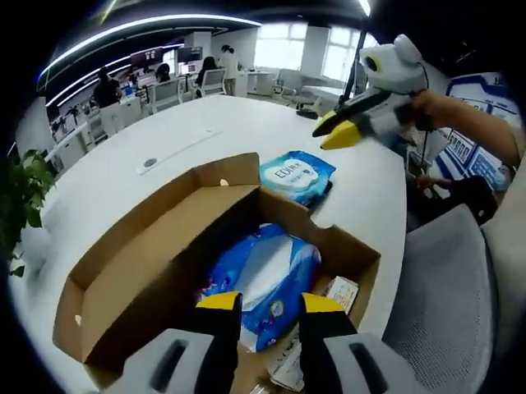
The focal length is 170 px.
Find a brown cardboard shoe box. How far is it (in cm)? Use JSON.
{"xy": [134, 285], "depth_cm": 10.7}
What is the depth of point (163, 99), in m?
1.650
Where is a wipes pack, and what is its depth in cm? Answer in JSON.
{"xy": [297, 174], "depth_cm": 29.0}
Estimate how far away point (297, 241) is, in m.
0.189
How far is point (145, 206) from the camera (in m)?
0.216
